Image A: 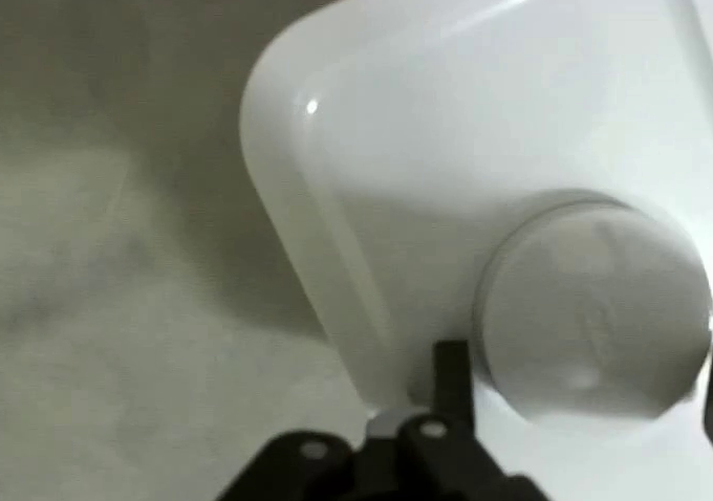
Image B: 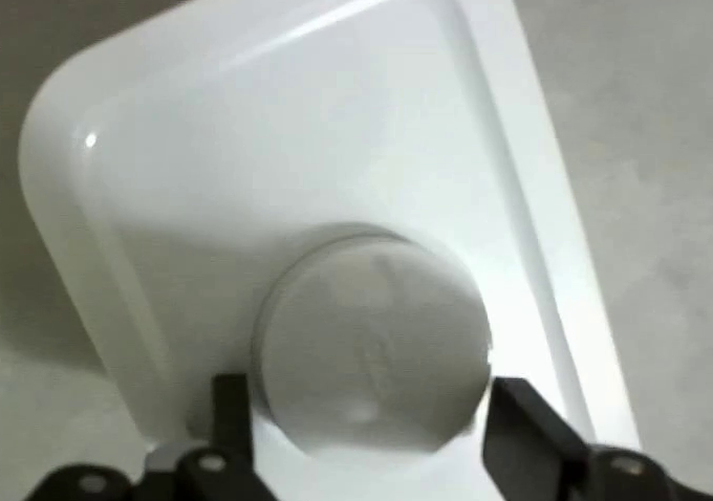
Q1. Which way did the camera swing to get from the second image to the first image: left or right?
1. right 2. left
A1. 2. left

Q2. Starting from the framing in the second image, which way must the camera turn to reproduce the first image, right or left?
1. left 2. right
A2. 1. left

